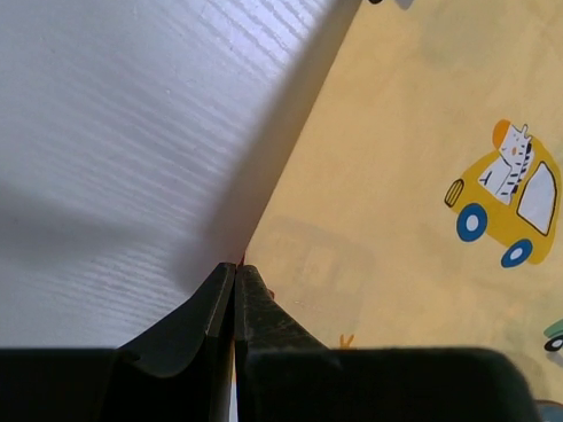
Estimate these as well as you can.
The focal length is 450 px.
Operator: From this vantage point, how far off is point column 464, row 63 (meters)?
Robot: Roughly 0.178 m from the viewpoint.
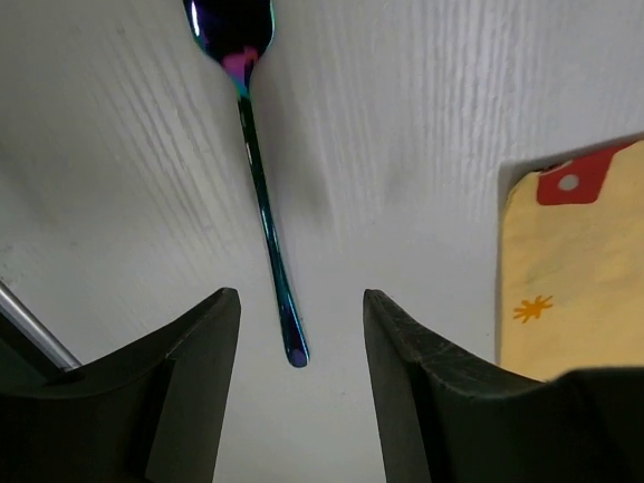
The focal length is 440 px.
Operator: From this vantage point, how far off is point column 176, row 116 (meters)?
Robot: Roughly 0.140 m from the viewpoint.
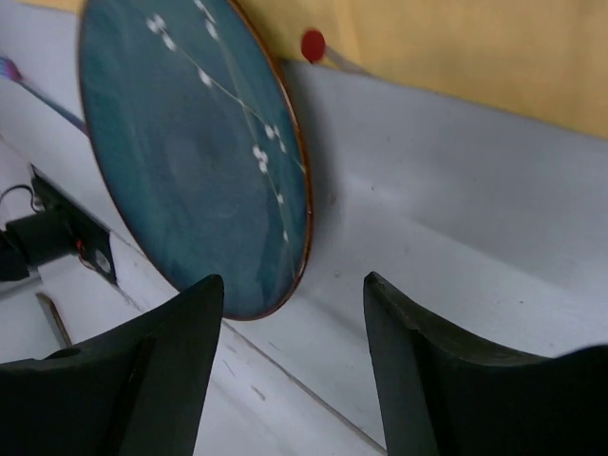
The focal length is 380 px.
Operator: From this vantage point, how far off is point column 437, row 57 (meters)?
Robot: Roughly 0.130 m from the viewpoint.
